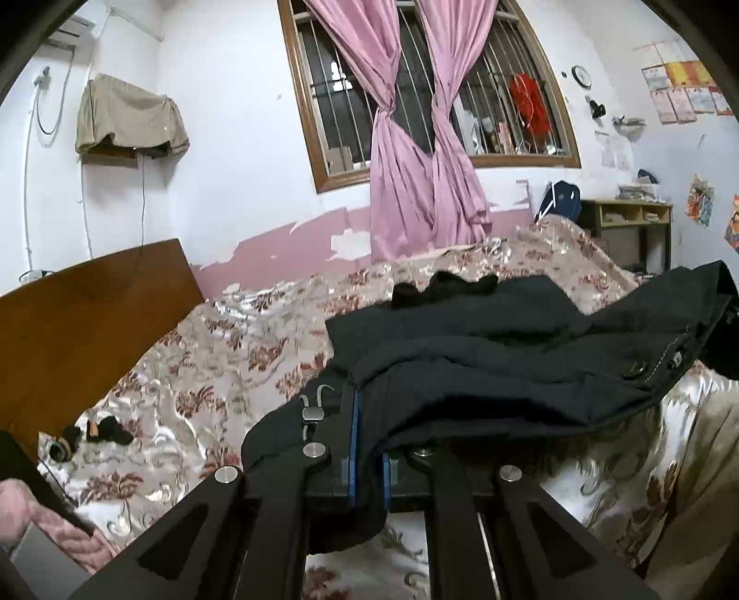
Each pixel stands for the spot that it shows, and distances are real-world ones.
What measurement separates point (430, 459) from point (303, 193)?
1.573m

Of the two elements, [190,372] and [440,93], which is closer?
[190,372]

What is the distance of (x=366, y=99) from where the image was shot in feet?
4.175

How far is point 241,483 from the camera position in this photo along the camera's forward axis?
62mm

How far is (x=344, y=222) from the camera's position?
1.477 metres

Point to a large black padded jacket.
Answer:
(499, 351)

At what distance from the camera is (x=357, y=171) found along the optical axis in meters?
1.379

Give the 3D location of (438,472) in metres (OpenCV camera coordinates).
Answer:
(0.019, 0.041, 0.067)

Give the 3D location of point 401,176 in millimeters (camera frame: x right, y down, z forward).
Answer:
(183, -747, 1331)

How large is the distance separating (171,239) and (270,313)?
86.6 centimetres

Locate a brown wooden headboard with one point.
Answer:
(79, 333)

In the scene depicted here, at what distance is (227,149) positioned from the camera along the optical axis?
4.262 feet

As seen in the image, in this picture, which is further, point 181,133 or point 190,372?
point 181,133

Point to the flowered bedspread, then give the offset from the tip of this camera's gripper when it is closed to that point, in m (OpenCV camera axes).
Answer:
(222,369), offset (-0.432, 0.113, 0.649)

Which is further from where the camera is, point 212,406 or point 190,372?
point 190,372

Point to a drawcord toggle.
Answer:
[312,412]

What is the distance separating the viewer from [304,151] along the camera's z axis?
1.335m

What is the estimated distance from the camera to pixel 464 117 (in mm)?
1273

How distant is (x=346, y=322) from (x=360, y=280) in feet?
2.853

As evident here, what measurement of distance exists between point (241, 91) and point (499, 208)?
66.77 inches

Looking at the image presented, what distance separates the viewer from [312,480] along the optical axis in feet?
0.220
